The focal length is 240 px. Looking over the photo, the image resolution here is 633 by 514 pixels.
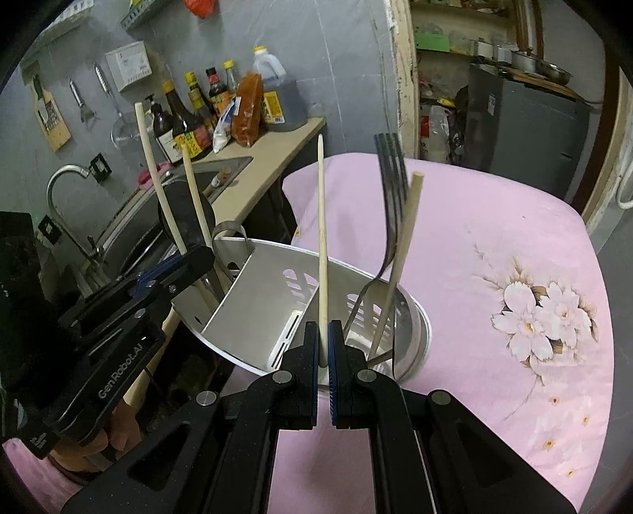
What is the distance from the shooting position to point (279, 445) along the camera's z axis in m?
0.179

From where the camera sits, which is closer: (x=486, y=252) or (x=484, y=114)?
(x=486, y=252)

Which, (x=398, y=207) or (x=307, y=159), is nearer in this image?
(x=398, y=207)

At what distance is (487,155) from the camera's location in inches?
32.07

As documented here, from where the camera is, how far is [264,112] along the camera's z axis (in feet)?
1.746

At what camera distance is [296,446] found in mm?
178

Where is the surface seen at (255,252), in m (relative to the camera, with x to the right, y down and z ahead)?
(-0.043, -0.010, 0.164)

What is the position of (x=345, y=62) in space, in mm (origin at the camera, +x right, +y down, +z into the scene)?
(68, -496, 433)

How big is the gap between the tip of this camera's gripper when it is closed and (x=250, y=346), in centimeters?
6.6

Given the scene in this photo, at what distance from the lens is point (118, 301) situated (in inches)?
4.63

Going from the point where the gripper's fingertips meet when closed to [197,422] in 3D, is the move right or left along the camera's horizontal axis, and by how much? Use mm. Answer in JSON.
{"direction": "left", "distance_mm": 37}

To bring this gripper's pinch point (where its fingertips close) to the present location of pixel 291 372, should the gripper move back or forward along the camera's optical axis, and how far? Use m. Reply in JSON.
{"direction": "back", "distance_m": 0.043}

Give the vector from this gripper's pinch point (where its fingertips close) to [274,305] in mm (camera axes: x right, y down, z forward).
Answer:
(-36, -6, 59)

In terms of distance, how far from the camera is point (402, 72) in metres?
0.415

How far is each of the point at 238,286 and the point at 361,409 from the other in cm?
11.5

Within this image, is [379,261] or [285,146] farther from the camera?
[285,146]

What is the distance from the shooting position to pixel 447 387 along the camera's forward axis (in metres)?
0.183

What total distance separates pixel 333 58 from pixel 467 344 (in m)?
0.641

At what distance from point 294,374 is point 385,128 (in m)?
0.654

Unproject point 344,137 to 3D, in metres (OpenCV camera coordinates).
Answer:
(0.076, -0.369, 0.621)

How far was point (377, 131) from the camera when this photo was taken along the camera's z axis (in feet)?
1.871

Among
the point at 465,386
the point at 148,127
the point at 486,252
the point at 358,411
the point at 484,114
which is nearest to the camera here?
the point at 358,411

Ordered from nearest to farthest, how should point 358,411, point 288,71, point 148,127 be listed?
point 358,411 → point 288,71 → point 148,127

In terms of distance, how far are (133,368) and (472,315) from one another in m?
0.282

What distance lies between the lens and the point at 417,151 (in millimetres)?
612

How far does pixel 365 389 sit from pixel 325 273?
0.076 metres

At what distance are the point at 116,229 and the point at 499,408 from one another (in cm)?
84.5
